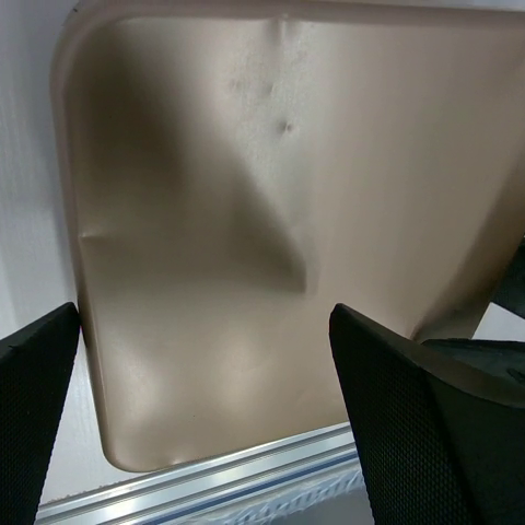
### L/R offset to the lid seen at (273, 161) from the tips?
0.8 in right, roughly.

